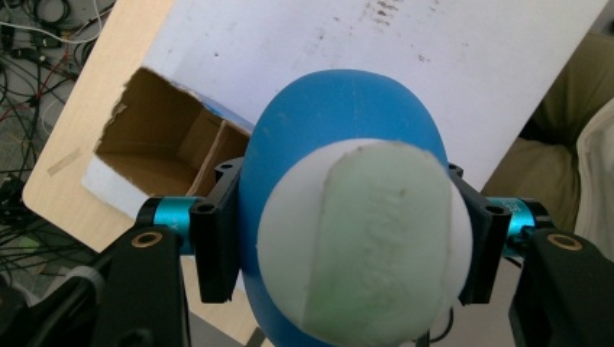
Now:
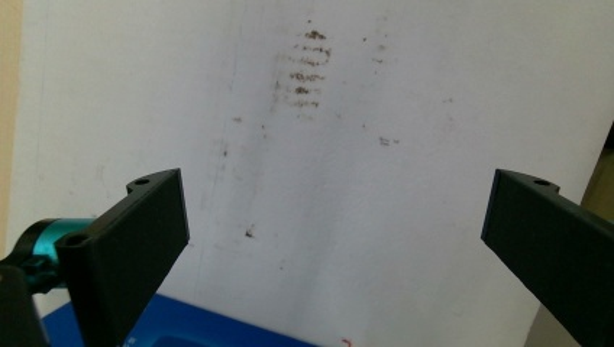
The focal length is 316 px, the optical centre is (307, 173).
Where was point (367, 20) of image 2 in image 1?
out of view
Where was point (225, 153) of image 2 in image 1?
[321, 37]
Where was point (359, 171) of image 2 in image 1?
[401, 72]
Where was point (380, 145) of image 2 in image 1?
[418, 59]
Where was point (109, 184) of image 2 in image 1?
[235, 35]
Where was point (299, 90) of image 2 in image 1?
[380, 12]
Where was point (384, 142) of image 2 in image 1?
[421, 58]
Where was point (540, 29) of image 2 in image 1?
[527, 19]
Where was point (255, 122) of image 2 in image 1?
[347, 23]
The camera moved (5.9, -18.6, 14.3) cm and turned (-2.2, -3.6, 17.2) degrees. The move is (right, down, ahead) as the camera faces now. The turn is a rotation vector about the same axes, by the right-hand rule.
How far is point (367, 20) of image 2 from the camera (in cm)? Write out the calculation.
Same point in image 1: out of view, so can't triangulate
Estimated depth ≈ 24.9 cm
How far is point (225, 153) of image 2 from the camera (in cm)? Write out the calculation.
Same point in image 1: (321, 37)
Lens distortion: small
Corrected for the turn = (321, 37) rotated by (2.2, 3.6, -17.2) degrees = (298, 21)
Parallax in y = 21 − 153 = -132 px
Pixels from centre = 21 − 173 = -152 px
Depth = (focal length × move down − pixels from centre × move ahead) ÷ parallax = (316 × (-18.6) − (-152) × 14.3) ÷ (-132) = (-5877.6 − (-2173.6)) ÷ (-132) = -3704 ÷ (-132) = 28.1 cm
